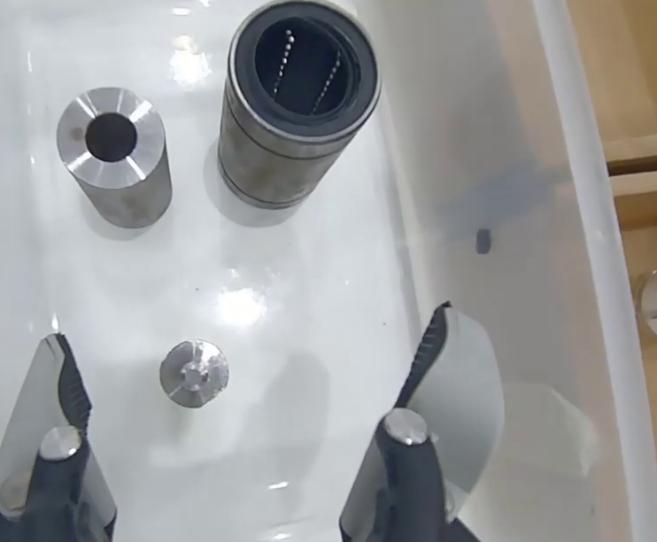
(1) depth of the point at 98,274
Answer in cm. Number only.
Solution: 18.1
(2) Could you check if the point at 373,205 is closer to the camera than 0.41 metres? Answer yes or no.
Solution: Yes
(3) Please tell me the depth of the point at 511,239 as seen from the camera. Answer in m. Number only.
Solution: 0.162
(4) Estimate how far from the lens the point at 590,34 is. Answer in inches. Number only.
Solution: 11.0
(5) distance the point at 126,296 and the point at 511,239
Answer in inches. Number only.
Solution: 6.3
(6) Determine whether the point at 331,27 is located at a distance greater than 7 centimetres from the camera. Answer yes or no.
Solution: Yes
